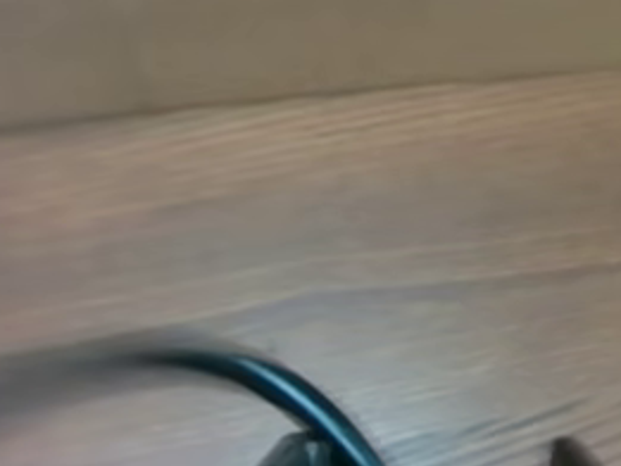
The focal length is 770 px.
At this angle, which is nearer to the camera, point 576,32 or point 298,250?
point 298,250

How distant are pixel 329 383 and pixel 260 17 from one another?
235 millimetres

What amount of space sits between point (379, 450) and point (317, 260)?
127mm

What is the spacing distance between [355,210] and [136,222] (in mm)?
141

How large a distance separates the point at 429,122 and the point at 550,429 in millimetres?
233

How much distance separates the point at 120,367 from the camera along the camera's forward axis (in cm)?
48.0

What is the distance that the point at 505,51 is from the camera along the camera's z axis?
56.5 centimetres

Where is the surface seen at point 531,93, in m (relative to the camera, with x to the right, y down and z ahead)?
(0.170, -0.107, 0.572)

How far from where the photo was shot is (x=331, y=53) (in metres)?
0.54

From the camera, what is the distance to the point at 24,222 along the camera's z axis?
1.729 ft

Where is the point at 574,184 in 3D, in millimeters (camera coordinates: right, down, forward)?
(190, -35, 533)

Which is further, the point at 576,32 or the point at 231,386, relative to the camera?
the point at 576,32

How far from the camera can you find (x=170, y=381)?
0.48 meters

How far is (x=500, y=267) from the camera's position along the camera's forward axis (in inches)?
19.84

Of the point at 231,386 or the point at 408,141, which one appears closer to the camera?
the point at 231,386

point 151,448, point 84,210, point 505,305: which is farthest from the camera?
point 84,210

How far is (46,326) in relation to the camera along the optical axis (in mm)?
494

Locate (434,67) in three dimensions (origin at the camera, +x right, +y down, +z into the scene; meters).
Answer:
(0.094, -0.125, 0.570)

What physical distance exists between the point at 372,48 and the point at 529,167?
0.463ft

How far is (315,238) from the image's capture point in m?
0.52

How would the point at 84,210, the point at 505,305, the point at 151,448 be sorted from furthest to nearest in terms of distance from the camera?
the point at 84,210, the point at 505,305, the point at 151,448

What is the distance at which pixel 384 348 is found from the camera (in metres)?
0.48

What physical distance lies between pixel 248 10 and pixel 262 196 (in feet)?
0.40
